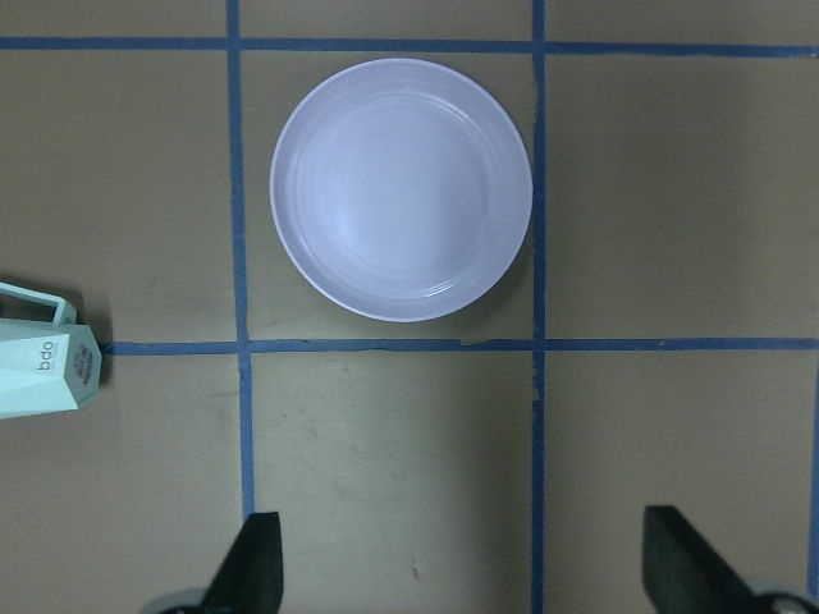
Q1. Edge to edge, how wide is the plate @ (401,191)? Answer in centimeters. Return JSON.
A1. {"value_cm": 20.2}

